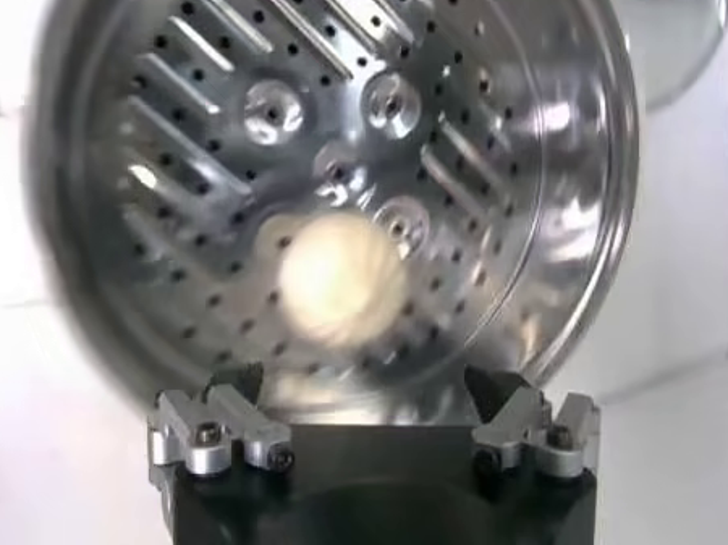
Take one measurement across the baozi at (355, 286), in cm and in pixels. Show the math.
Actual size ≈ 7.4 cm
Edges: (280, 255), (399, 305)
Size in pixels = √((399 - 280)² + (305 - 255)²) = 129 px
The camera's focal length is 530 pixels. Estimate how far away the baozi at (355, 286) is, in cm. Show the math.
Distance from the camera = focal length · actual size / size in pixels = 530 · 7.4 / 129 = 30.4 cm
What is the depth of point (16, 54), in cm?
38.0
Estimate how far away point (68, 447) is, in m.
0.431
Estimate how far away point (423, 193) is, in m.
0.334
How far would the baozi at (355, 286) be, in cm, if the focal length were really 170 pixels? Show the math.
Distance from the camera = focal length · actual size / size in pixels = 170 · 7.4 / 129 = 9.8 cm
